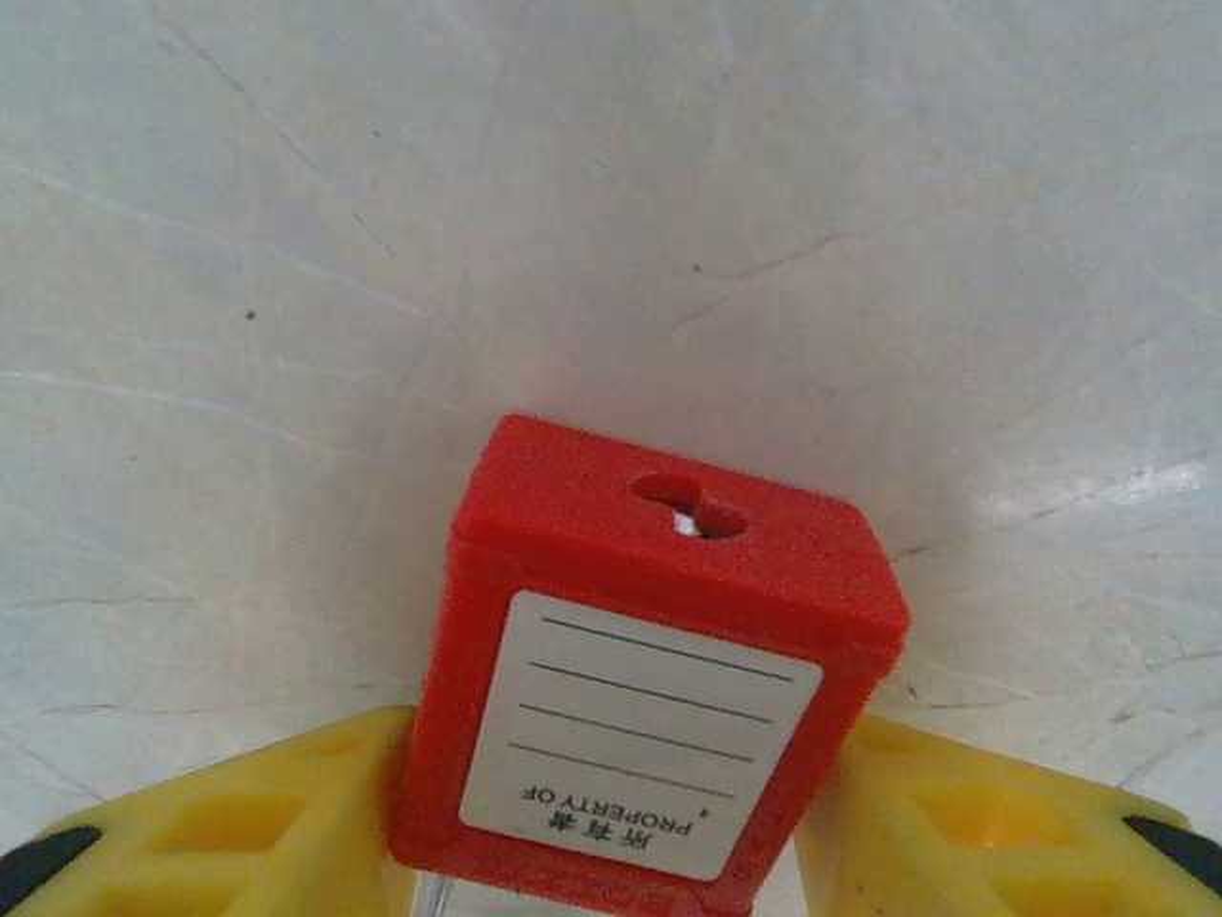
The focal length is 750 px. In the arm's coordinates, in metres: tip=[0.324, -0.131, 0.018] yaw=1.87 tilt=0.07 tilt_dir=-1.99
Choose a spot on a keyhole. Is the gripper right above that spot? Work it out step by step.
Keyhole: pixel (694, 516)
Where the gripper would land: (606, 745)
Error right in the image ≈ 0.009 m
Error up in the image ≈ 0.036 m
Image right, in the arm's axes = (cos(yaw), sin(yaw)) = (cos(1.87), sin(1.87)) = (-0.295, 0.956)
Image up, in the arm's axes = (-sin(yaw), cos(yaw)) = (-0.956, -0.295)
Move = error right × image right + error up × image up = 0.009 × (-0.295, 0.956) + 0.036 × (-0.956, -0.295) = (-0.037, -0.002) m
New position = tip + move = (0.324, -0.131) + (-0.037, -0.002) = (0.287, -0.133) m
Distance to move = √((-0.037)² + (-0.002)²) = 0.037 m
Lined up (within 0.02 m)? 0.037 ≥ 0.02, so no
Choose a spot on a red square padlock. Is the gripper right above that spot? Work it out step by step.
Red square padlock: pixel (669, 629)
Where the gripper would land: (606, 745)
Error right in the image ≈ 0.006 m
Error up in the image ≈ 0.033 m
Image right, in the arm's axes = (cos(yaw), sin(yaw)) = (cos(1.87), sin(1.87)) = (-0.295, 0.956)
Image up, in the arm's axes = (-sin(yaw), cos(yaw)) = (-0.956, -0.295)
Move = error right × image right + error up × image up = 0.006 × (-0.295, 0.956) + 0.033 × (-0.956, -0.295) = (-0.033, -0.004) m
New position = tip + move = (0.324, -0.131) + (-0.033, -0.004) = (0.291, -0.135) m
Distance to move = √((-0.033)² + (-0.004)²) = 0.033 m
Lined up (within 0.02 m)? 0.033 ≥ 0.02, so no
